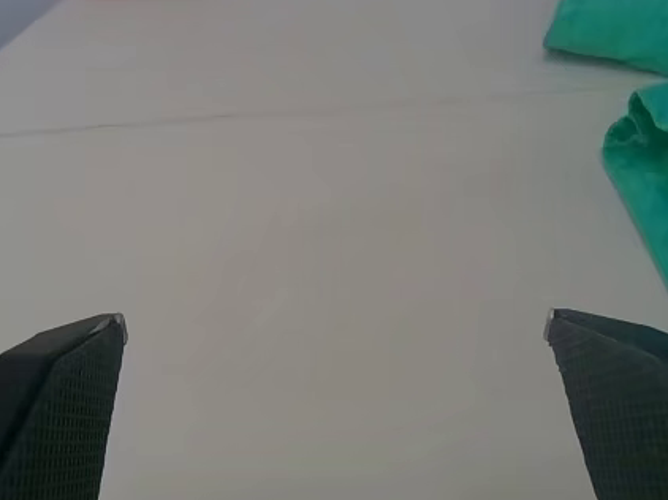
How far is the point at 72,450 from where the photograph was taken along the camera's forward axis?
2.93 inches

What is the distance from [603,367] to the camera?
86 millimetres

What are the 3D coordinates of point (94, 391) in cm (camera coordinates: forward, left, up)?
(8.5, 3.4, -2.0)

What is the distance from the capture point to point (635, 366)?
3.10 inches

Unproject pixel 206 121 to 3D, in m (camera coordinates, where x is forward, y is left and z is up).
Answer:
(0.332, 0.068, 0.069)

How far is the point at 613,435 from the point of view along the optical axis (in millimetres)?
85

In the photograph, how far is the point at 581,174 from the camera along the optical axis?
0.245 meters

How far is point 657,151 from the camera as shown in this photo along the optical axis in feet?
0.772

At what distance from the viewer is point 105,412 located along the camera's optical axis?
0.294ft

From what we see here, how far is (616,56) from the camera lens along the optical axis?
30.7 centimetres

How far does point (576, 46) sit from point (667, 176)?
117 mm

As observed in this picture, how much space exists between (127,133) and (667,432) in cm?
31.7

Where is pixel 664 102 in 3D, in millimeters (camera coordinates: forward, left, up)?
(230, -116, 52)

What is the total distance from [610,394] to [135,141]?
0.291 m

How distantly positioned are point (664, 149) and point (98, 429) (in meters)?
0.221

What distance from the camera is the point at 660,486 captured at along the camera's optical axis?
0.242 ft
